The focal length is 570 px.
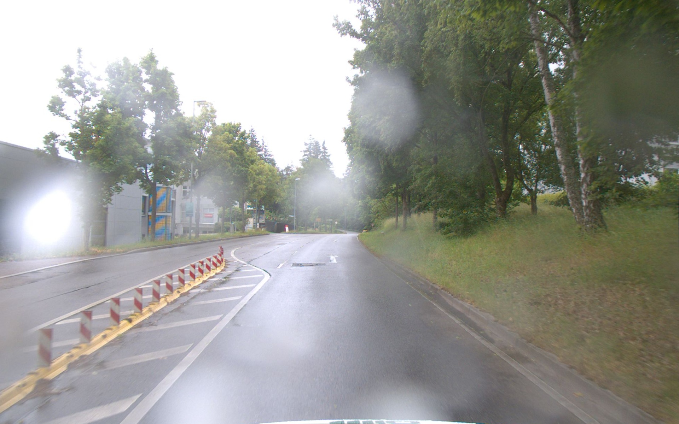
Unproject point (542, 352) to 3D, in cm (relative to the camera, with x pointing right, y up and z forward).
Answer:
(210, -146, 608)

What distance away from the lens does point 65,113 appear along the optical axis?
22.0m

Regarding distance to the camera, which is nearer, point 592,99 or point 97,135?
point 592,99

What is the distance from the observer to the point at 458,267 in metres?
13.9

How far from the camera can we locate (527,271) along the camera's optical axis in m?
11.5

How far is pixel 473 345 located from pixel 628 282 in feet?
11.4

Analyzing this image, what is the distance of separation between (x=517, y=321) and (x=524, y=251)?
6903 mm

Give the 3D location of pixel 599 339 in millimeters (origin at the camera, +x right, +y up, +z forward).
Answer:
(2757, -1347, 6177)

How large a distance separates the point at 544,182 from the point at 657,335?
16122 millimetres

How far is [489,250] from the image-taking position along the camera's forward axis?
51.9ft

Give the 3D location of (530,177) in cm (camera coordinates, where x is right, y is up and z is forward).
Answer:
(854, 135, 2624)

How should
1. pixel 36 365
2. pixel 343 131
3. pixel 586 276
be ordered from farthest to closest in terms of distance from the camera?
1. pixel 343 131
2. pixel 586 276
3. pixel 36 365

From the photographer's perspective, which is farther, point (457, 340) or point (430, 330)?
point (430, 330)

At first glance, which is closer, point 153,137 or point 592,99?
point 592,99

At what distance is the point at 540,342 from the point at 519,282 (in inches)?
173

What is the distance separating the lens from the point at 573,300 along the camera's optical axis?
840 cm

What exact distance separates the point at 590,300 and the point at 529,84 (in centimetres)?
1463

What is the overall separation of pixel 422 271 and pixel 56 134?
52.3ft

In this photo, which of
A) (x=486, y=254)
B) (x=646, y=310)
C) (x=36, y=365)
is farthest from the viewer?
(x=486, y=254)

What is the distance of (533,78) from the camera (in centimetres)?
1867

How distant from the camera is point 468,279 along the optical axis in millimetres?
10831

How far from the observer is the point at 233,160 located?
48.2 metres

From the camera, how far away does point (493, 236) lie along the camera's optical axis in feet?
59.4
